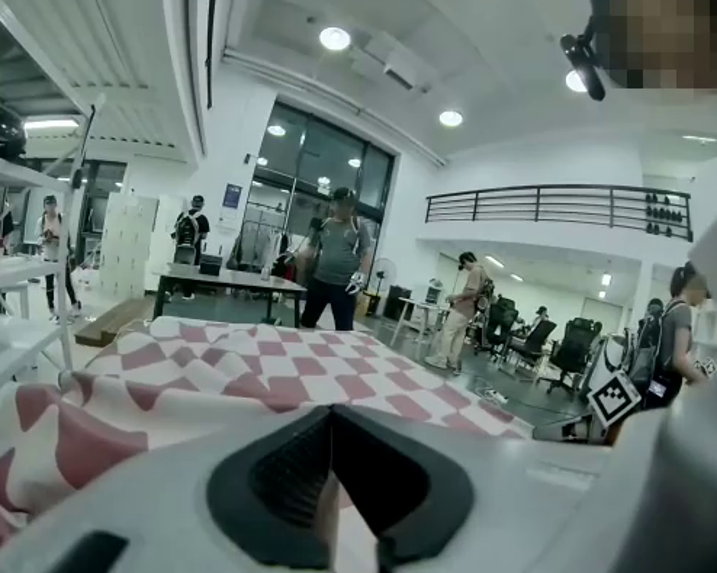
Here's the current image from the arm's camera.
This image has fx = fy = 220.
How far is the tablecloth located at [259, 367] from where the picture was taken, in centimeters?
38.1 cm
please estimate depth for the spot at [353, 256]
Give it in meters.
1.851 m
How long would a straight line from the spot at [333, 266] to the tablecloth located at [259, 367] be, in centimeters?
150.4 cm
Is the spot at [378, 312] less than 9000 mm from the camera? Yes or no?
yes
